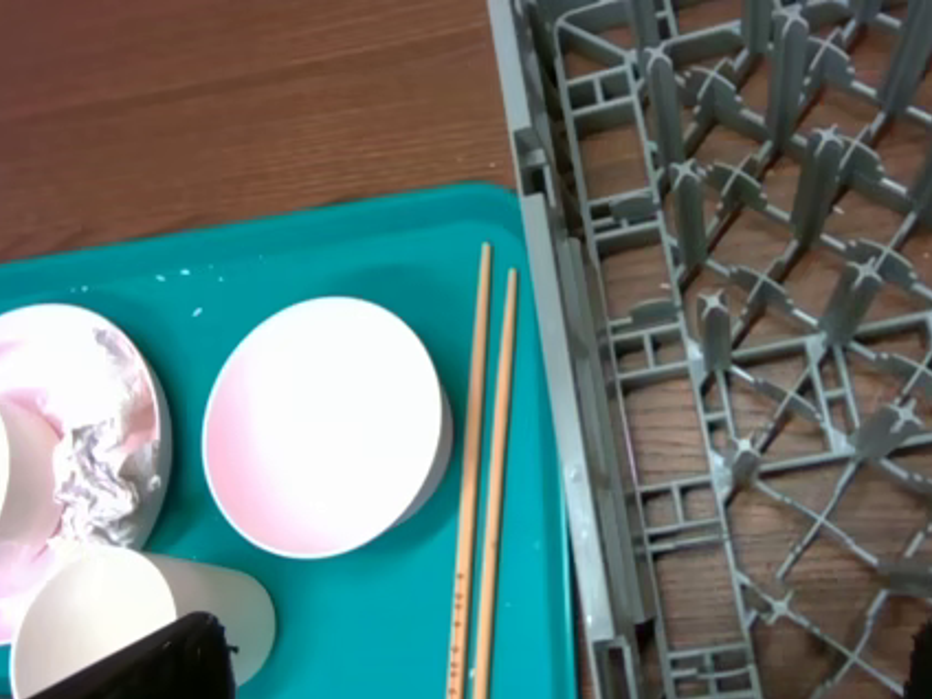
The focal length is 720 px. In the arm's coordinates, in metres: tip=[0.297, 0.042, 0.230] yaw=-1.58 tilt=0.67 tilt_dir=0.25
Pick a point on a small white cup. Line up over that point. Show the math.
Small white cup: at (121, 592)
Going straight down, the gripper lands at: (672, 579)
Error right in the image: about -0.216 m
Error up in the image: about -0.007 m
Image right, in the arm's axes = (cos(yaw), sin(yaw)) = (cos(-1.58), sin(-1.58)) = (-0.009, -1.000)
Image up, in the arm's axes = (-sin(yaw), cos(yaw)) = (1.000, -0.009)
Move = error right * image right + error up * image up = -0.216 * (-0.009, -1.000) + (-0.007) * (1.000, -0.009) = (-0.005, 0.216) m
Goal = tip + move = (0.297, 0.042) + (-0.005, 0.216) = (0.292, 0.258) m
Distance to move = sqrt((-0.005)^2 + 0.216^2) = 0.216 m
Lined up before moving (within 0.02 m)? 0.216 >= 0.02, so no
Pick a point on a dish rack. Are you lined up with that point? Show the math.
Dish rack: at (904, 212)
Going straight down, the gripper lands at: (672, 579)
Error right in the image: about 0.111 m
Error up in the image: about 0.167 m
Image right, in the arm's axes = (cos(yaw), sin(yaw)) = (cos(-1.58), sin(-1.58)) = (-0.009, -1.000)
Image up, in the arm's axes = (-sin(yaw), cos(yaw)) = (1.000, -0.009)
Move = error right * image right + error up * image up = 0.111 * (-0.009, -1.000) + 0.167 * (1.000, -0.009) = (0.166, -0.113) m
Goal = tip + move = (0.297, 0.042) + (0.166, -0.113) = (0.463, -0.071) m
Distance to move = sqrt(0.166^2 + (-0.113)^2) = 0.201 m
Lined up (within 0.02 m)? 0.201 >= 0.02, so no
